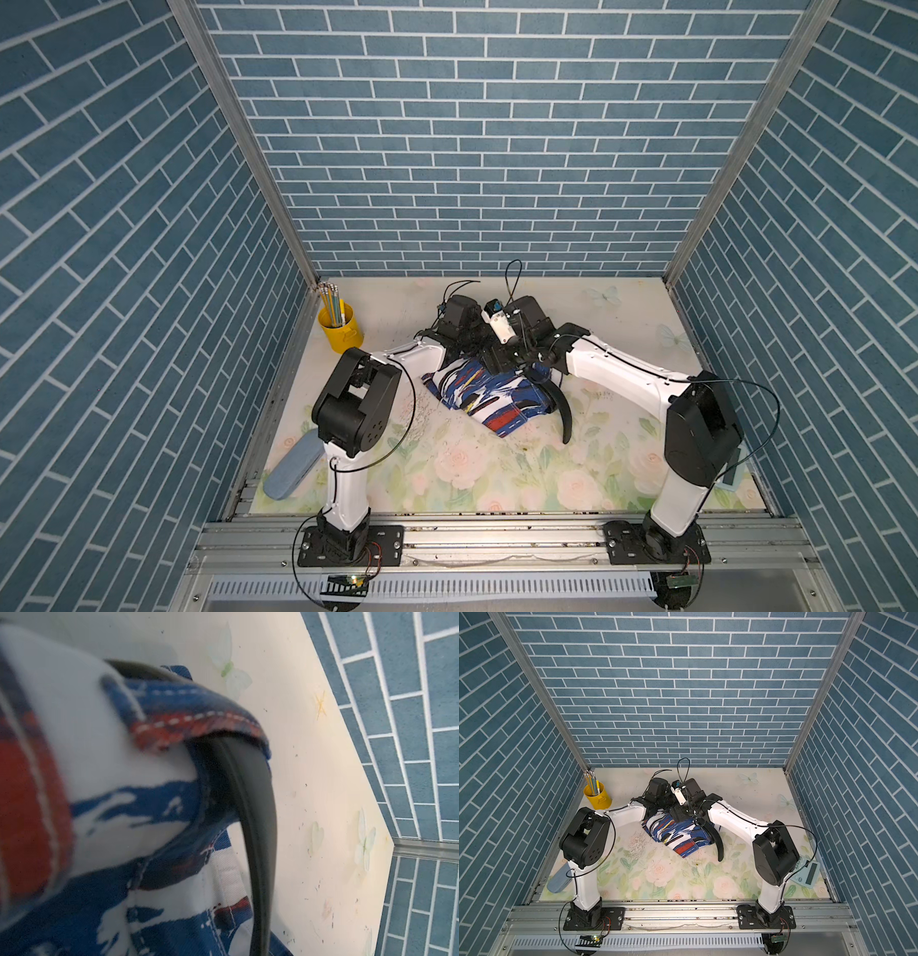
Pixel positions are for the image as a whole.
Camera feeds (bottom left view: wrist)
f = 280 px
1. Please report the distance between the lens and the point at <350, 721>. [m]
About 0.376 m
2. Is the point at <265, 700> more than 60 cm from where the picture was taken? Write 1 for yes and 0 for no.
0
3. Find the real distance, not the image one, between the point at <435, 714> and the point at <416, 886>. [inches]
About 16.0 in
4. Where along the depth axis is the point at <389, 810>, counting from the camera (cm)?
About 51.6 cm
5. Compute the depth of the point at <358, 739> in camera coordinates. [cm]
About 40.1 cm
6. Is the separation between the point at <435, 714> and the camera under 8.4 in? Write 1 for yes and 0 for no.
0
